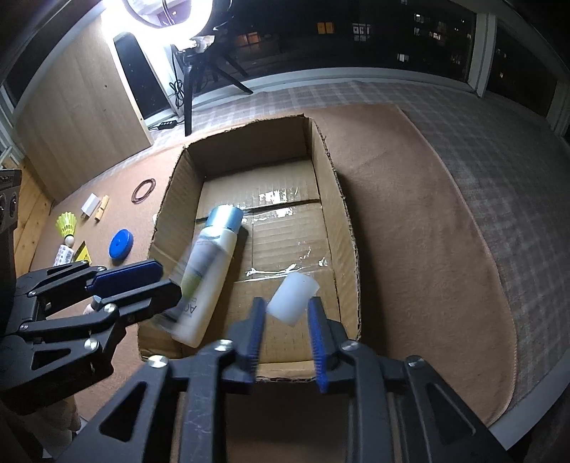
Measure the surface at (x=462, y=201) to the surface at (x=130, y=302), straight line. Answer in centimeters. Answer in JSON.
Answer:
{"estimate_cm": 34.7}
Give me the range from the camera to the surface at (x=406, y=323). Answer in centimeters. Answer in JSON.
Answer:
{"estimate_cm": 16.9}
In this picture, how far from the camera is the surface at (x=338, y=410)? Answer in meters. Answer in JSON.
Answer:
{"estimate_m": 0.146}
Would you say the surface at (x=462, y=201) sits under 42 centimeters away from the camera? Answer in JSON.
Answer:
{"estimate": true}
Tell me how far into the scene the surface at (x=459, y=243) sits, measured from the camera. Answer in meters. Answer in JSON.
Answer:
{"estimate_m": 0.191}
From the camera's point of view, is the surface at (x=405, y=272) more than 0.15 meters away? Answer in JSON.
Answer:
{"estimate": true}
